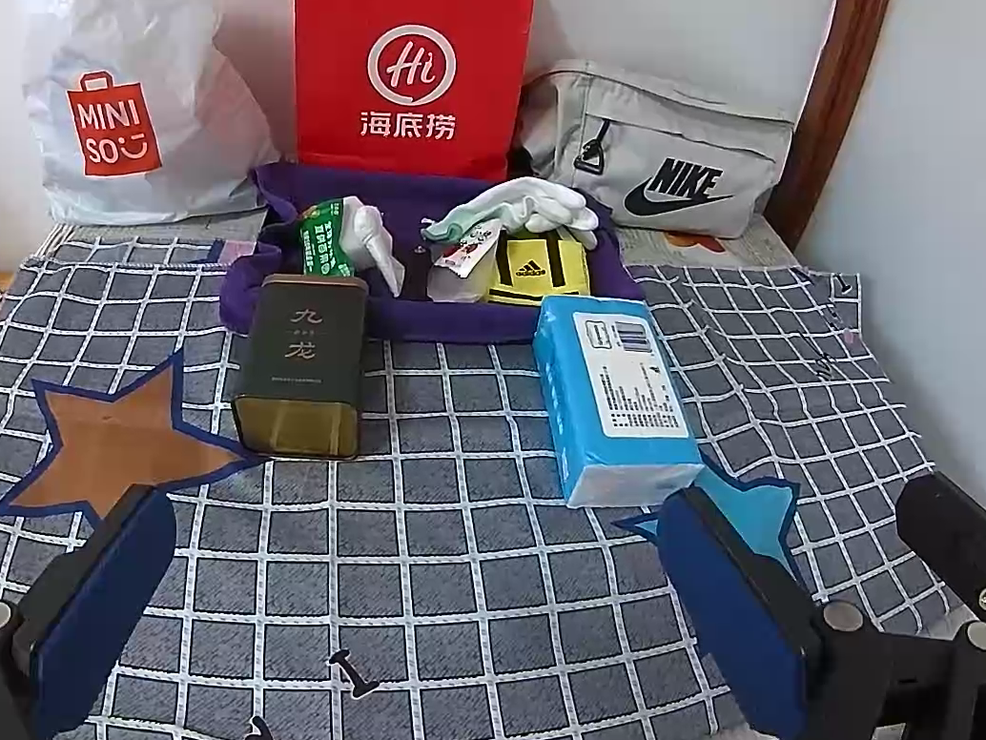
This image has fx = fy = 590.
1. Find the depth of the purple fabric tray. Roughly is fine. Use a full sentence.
The camera sees the purple fabric tray at a depth of 0.46m.
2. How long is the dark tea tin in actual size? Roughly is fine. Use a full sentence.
The longest side of the dark tea tin is approximately 0.13m.
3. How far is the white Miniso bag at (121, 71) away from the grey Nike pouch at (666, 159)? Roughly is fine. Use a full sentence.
From the white Miniso bag at (121, 71) to the grey Nike pouch it is 0.55m.
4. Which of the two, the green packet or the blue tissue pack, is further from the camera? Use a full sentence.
Of the green packet and the blue tissue pack, the more distant from the viewpoint is the green packet.
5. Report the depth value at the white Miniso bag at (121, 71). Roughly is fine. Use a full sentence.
The z-distance from the camera to the white Miniso bag at (121, 71) is 0.42m.
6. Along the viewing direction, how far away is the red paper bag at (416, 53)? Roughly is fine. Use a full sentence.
The camera is separated from the red paper bag at (416, 53) by 0.52m.
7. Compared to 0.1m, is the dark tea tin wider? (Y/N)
N
